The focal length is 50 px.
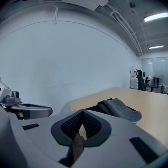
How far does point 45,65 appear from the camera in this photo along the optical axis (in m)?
0.487

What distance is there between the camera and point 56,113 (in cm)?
57.1

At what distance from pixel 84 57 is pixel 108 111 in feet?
2.388

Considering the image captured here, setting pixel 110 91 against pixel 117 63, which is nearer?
pixel 110 91

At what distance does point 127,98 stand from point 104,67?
0.653 meters

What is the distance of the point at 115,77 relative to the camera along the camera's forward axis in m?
1.034

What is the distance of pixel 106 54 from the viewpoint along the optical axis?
900 mm

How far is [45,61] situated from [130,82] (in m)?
2.450

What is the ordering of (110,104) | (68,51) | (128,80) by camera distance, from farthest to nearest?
(128,80), (68,51), (110,104)

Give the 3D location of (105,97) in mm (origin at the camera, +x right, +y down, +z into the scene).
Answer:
(263, 166, 578)

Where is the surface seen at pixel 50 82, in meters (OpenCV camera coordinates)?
(-0.400, -0.022, 0.532)

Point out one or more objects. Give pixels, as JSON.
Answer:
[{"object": "drawer", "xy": [94, 106]}]

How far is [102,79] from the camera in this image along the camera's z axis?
859 mm

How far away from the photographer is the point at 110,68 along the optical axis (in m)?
0.949

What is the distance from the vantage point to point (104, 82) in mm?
887

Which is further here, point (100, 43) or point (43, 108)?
point (100, 43)

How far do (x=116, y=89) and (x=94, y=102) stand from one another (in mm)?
575

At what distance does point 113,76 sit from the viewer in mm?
1016
